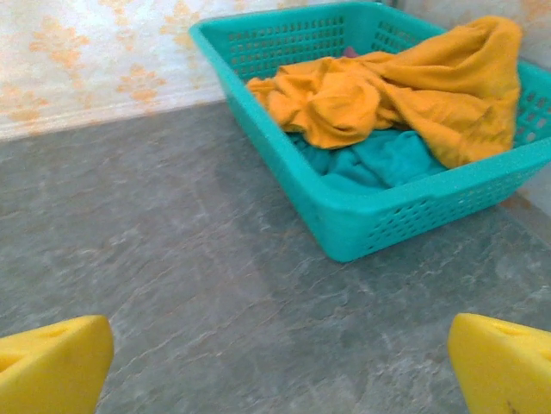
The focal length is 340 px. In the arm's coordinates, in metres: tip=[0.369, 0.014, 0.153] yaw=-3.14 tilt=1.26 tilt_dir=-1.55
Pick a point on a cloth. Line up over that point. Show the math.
Cloth: at (450, 88)
Spot straight below the gripper: below the image
Gap right in the image ≈ 0.154 m
Gap up in the image ≈ 0.254 m
Image right, in the arm's axes = (cos(yaw), sin(yaw)) = (cos(-3.14), sin(-3.14)) = (-1.000, -0.002)
Image up, in the arm's axes = (-sin(yaw), cos(yaw)) = (0.002, -1.000)
Move = gap right * image right + gap up * image up = 0.154 * (-1.000, -0.002) + 0.254 * (0.002, -1.000) = (-0.153, -0.254) m
New position = tip + move = (0.369, 0.014) + (-0.153, -0.254) = (0.216, -0.240) m
Distance to move = sqrt((-0.153)^2 + (-0.254)^2) = 0.297 m
Lined up before the move (within 0.02 m)? 0.297 >= 0.02, so no
